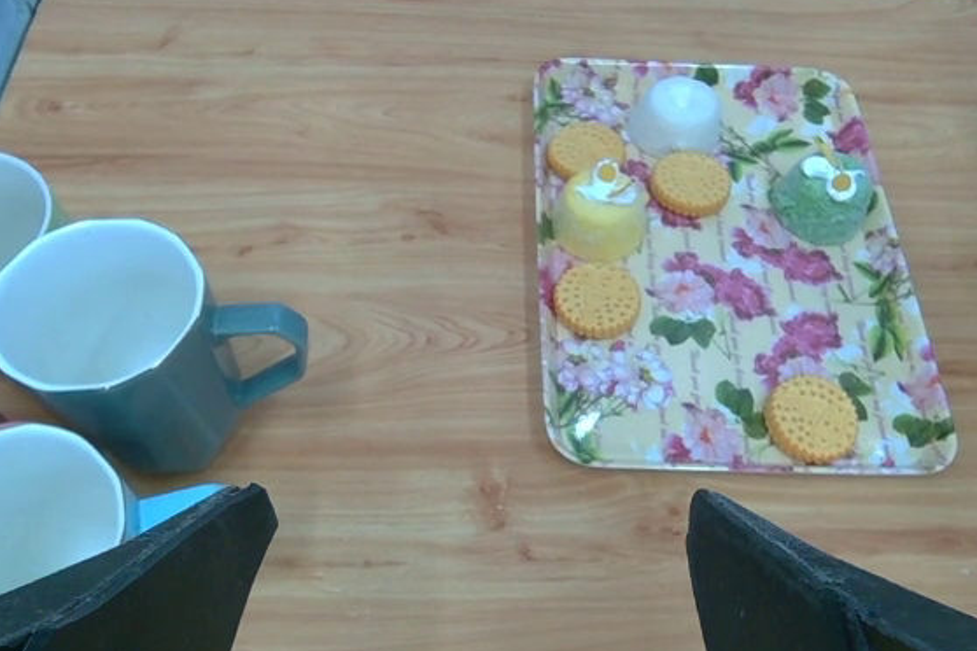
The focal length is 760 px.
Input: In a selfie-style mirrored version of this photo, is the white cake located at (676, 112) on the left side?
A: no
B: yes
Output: B: yes
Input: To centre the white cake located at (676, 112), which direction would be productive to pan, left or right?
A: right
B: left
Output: A: right
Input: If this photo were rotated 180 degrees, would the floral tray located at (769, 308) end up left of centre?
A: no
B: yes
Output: B: yes
